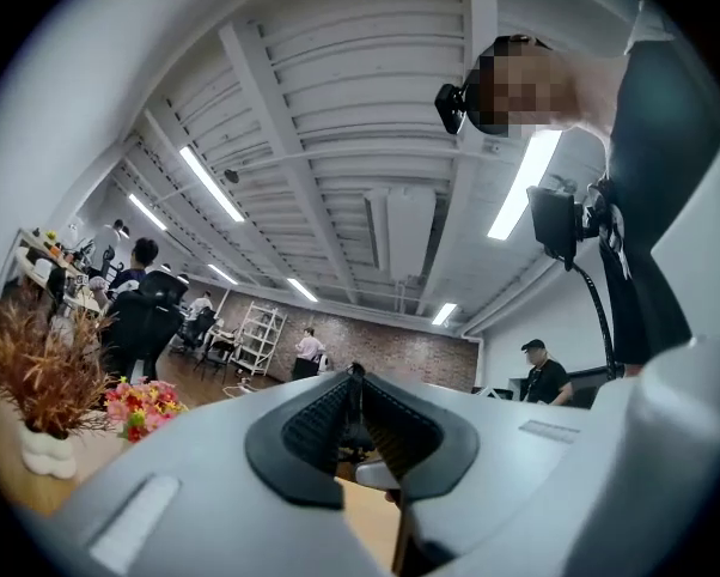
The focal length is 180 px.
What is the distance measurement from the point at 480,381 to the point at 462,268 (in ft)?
9.376

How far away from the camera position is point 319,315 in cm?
531.7

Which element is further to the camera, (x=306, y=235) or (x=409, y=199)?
(x=306, y=235)

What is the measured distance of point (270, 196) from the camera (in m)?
2.438

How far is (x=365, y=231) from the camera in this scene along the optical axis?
8.872 feet

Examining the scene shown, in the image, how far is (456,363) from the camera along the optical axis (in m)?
4.128

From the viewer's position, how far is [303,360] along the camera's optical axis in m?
3.328

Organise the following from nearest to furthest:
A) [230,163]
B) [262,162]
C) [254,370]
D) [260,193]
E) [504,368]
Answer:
[262,162] → [230,163] → [260,193] → [504,368] → [254,370]

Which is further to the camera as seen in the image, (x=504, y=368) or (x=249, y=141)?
(x=504, y=368)

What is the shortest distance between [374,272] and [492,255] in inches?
85.97

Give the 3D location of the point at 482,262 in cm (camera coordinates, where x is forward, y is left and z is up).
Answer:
(255.5, -195.7, 40.8)

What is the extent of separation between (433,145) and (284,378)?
5.724 meters

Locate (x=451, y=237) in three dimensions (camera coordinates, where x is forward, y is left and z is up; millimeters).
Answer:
(1932, -1065, 590)

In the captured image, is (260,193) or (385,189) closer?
(385,189)

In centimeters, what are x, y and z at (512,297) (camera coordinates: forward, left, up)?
(223.0, -227.0, -13.8)

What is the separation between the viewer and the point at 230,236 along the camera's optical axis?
3.773m

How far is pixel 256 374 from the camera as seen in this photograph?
4385 millimetres

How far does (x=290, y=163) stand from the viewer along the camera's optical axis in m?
1.556

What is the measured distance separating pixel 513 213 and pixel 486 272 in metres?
1.836

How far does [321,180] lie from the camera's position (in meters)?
2.024

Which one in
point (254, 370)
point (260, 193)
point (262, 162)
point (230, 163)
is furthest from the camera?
point (254, 370)

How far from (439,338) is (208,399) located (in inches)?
195.55

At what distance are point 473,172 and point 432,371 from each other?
14.201 ft
